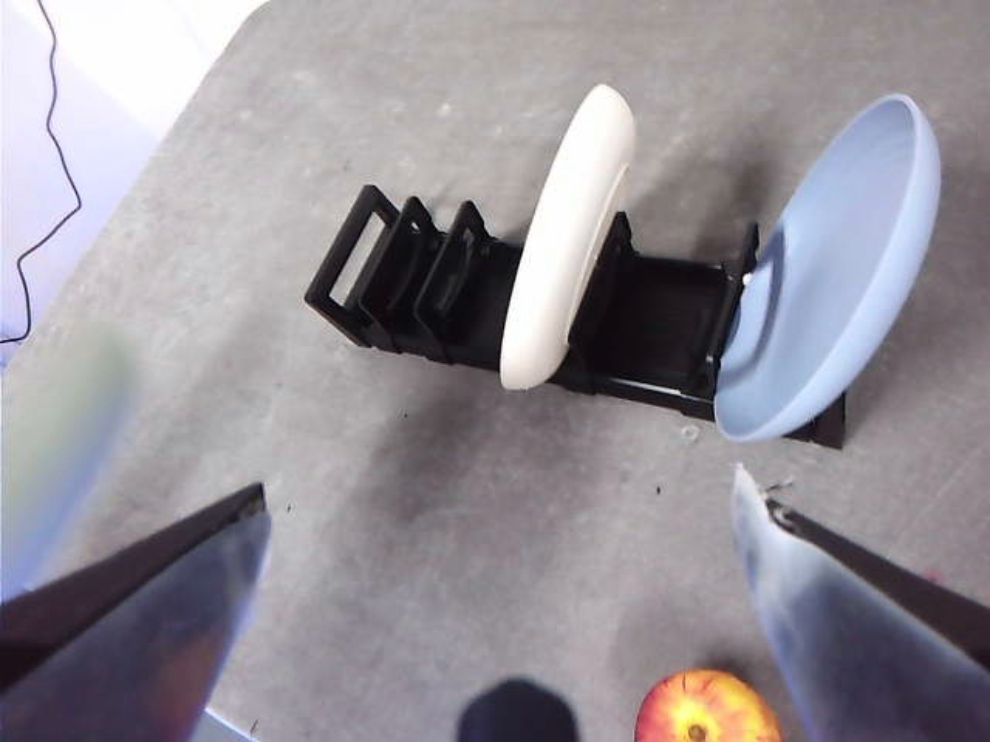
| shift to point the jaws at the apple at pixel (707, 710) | right by 10 cm / down by 21 cm |
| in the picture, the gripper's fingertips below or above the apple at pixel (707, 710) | above |
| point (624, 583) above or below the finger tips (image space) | below |
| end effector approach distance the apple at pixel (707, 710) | 14 cm |
